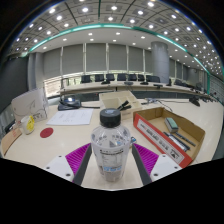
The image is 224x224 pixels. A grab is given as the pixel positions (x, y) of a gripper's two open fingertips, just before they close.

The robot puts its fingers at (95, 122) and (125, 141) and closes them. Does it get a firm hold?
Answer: Yes

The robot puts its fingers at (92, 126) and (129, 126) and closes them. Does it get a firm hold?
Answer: Yes

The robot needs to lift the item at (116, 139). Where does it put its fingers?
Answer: [[82, 133], [138, 128]]

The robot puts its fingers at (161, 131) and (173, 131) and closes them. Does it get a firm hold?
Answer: No

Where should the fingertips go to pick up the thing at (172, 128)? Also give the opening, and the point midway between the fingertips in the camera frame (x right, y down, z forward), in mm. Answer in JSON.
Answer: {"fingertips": [[168, 130], [179, 131]], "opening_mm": 69, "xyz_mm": [298, 94, 337]}

